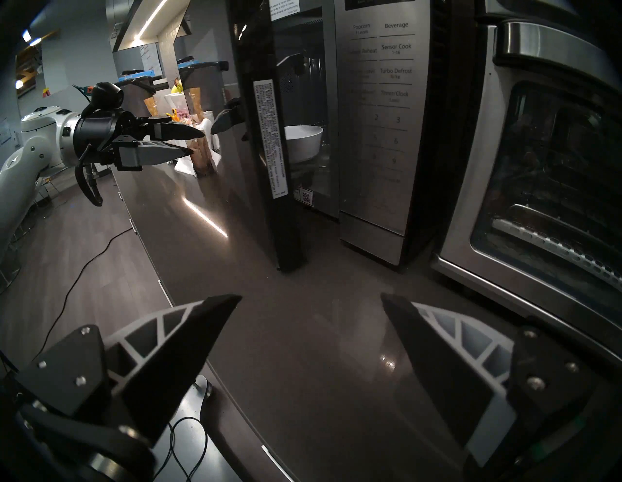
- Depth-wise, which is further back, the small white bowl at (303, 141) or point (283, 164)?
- The small white bowl at (303, 141)
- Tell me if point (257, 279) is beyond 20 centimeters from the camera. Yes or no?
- Yes
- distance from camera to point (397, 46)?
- 15.4 centimeters
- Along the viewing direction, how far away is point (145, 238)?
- 37.6 centimeters
